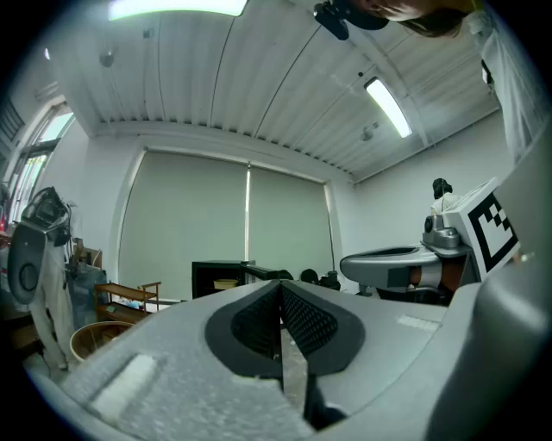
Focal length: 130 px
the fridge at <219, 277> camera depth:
0.825 m
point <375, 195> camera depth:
2.617 m
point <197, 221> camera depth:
1.584 m
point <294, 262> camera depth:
2.091 m
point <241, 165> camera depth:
2.063 m
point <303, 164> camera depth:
2.358 m
